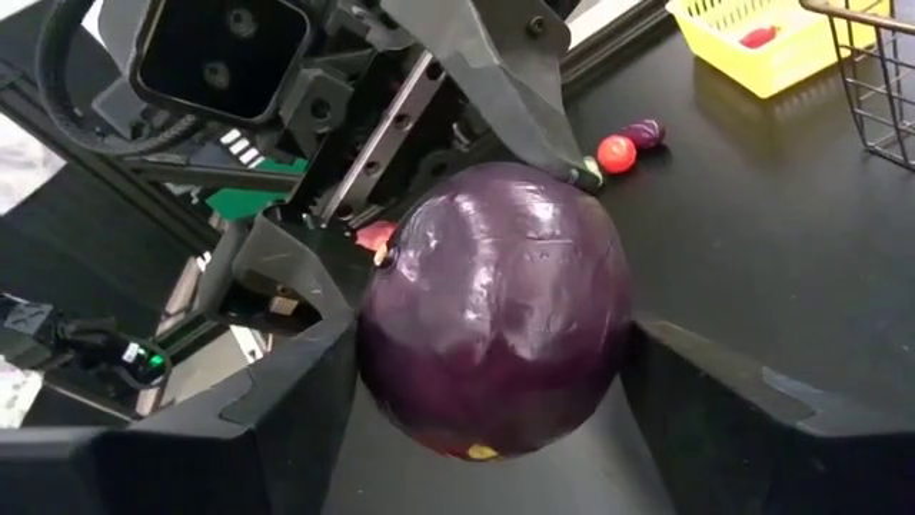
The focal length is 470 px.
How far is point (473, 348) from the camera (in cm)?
8.3
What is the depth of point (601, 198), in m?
0.422
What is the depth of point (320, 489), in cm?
8.3
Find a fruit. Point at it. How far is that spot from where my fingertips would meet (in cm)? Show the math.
Where the fingertips would meet: pixel (500, 335), depth: about 10.9 cm
Fruit: pixel (493, 315), depth: about 8.3 cm
Forward = object depth - fingertip depth = 8.3 - 10.9 = -2.6 cm
Right of the fingertips: about -0.4 cm
Down from the fingertips: about -0.8 cm
Straight-line distance = sqrt(forward^2 + right^2 + down^2) = sqrt((-2.6)^2 + (-0.4)^2 + (-0.8)^2) = 2.7 cm
